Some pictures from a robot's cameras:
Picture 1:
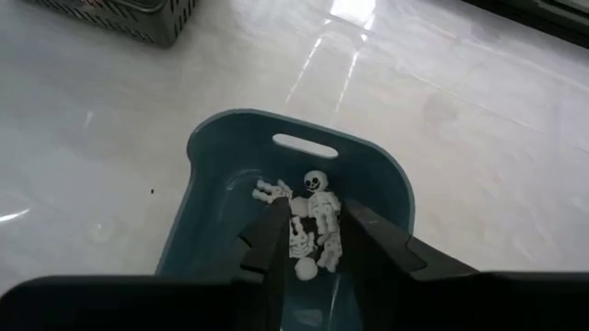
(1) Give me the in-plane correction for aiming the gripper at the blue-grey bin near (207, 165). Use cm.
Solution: left: 5.4, up: 0.1
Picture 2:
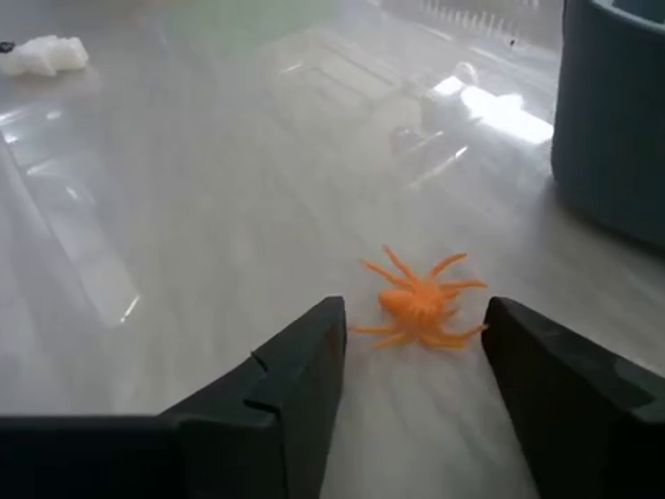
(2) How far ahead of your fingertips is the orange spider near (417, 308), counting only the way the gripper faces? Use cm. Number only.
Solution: 0.7
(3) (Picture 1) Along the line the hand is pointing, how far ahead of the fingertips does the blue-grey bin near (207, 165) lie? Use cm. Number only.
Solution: 4.7
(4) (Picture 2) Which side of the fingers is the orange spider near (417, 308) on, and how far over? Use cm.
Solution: left: 0.3
